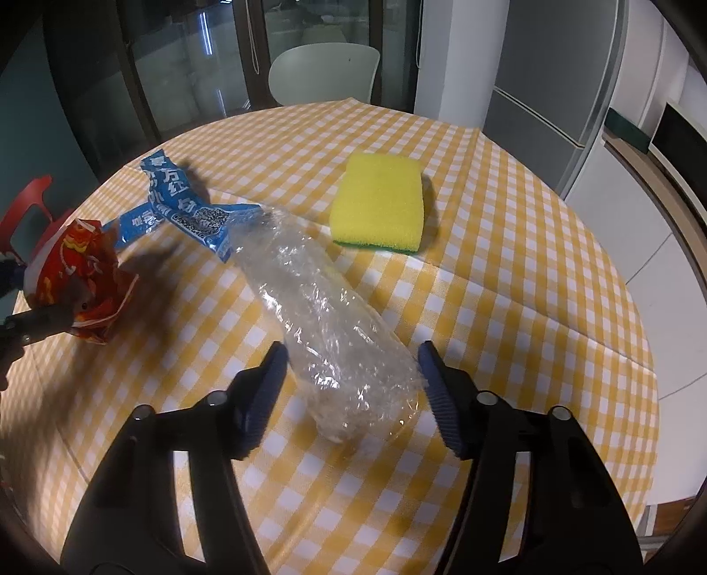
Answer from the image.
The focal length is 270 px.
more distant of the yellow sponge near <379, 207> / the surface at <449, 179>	the surface at <449, 179>
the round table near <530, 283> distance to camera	16.3 cm
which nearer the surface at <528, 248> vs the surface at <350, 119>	the surface at <528, 248>
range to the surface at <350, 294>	12.8 cm
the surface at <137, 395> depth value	12.1 cm
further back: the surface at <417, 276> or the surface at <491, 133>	the surface at <491, 133>
